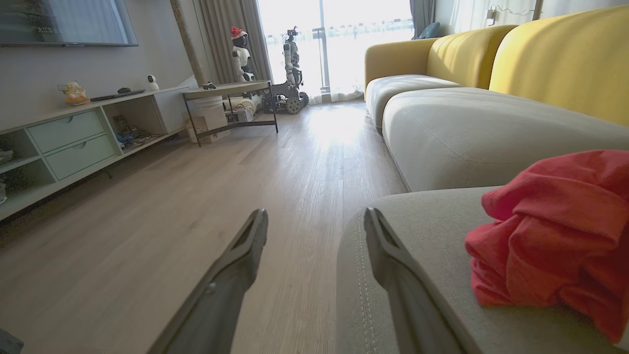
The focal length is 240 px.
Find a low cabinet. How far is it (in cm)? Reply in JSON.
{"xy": [73, 137], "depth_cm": 134.5}
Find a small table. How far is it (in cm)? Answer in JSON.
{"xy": [226, 93], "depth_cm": 190.2}
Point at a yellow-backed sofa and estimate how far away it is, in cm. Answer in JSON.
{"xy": [555, 58], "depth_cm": 89.2}
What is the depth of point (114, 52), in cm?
195.1
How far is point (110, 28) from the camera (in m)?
1.869
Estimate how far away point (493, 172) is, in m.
0.532
